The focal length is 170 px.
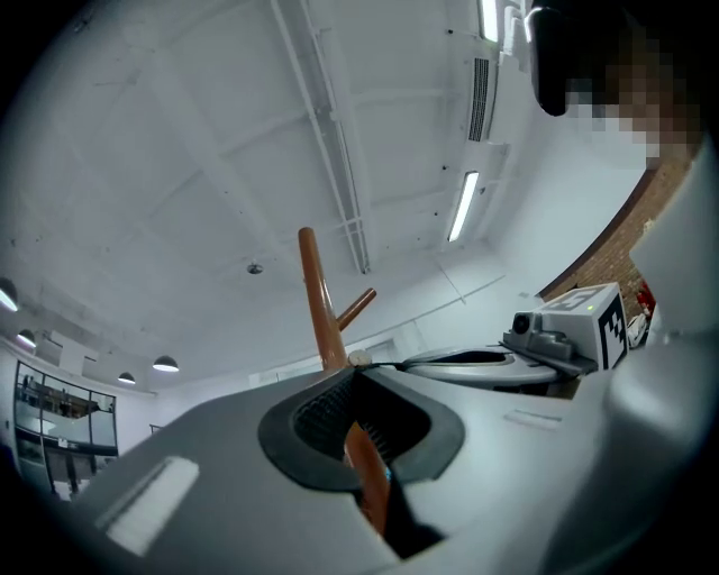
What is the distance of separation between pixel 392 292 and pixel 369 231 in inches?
49.77

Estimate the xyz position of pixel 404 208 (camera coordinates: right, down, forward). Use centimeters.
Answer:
(78.6, -122.6, 256.2)

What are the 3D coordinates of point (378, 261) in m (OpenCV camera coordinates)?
(0.460, -0.485, 3.579)

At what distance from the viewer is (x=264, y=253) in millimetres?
2502

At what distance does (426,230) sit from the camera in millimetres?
3110

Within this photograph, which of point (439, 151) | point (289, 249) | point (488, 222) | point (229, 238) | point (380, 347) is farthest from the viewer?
point (380, 347)

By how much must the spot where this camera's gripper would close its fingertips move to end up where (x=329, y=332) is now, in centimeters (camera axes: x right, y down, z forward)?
(-4.1, 0.8, 9.6)

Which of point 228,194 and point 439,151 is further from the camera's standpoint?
point 439,151

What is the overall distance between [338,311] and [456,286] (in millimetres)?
2370

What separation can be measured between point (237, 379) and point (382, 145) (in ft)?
16.538

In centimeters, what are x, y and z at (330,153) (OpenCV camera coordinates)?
(-28.7, -146.9, 162.1)

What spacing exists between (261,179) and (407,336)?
14.652ft

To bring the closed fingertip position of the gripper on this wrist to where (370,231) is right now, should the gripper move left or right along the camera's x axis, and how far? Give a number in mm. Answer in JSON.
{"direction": "right", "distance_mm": 211}

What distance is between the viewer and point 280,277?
307.9cm

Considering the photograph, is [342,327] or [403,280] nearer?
[342,327]

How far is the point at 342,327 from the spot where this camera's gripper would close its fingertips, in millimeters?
116

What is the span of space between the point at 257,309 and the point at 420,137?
4206mm

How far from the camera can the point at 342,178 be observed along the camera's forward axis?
1.902 m

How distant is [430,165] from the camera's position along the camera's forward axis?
199.7 cm

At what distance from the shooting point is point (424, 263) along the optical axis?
3.414m

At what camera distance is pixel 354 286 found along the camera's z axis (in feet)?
11.163

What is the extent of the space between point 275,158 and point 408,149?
160.5cm

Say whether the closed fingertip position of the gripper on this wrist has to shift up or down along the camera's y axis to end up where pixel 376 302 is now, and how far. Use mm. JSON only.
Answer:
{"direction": "down", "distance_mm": 306}

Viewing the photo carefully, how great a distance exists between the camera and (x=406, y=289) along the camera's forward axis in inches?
126.65

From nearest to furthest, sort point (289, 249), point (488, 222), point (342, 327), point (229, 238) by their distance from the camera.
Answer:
point (342, 327)
point (229, 238)
point (289, 249)
point (488, 222)

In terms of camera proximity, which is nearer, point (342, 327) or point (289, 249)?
point (342, 327)

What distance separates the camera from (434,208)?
8.741ft
